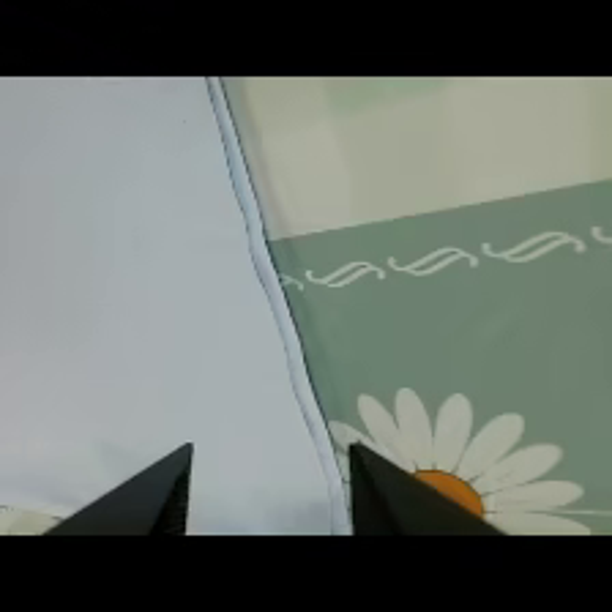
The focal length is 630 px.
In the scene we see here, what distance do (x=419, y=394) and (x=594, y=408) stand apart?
0.065 m

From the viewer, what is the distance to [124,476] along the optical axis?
383 millimetres

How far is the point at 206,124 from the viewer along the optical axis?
0.249m

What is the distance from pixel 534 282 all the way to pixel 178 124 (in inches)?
5.91

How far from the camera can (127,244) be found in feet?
0.967

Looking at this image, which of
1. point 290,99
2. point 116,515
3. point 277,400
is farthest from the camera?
point 277,400

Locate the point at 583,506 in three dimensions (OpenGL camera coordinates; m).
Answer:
(0.130, -0.068, -0.257)

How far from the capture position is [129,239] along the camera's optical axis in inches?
11.50

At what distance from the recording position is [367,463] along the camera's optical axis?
0.580ft

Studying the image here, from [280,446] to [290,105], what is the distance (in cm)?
16.2

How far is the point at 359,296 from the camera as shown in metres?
0.256

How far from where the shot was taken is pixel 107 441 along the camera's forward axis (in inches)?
14.55

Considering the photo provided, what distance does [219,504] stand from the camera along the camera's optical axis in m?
0.352

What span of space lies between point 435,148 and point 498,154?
21mm

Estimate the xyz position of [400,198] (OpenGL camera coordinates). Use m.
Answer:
(0.049, 0.052, -0.230)

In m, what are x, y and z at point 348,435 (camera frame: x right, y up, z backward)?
(0.038, -0.044, -0.292)

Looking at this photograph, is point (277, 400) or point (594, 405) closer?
point (594, 405)

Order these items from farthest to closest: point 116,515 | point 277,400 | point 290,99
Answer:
1. point 277,400
2. point 290,99
3. point 116,515

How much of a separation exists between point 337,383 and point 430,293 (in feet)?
0.205

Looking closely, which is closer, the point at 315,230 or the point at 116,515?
the point at 116,515

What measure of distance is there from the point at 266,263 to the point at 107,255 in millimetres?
85

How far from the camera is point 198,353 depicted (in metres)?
0.307
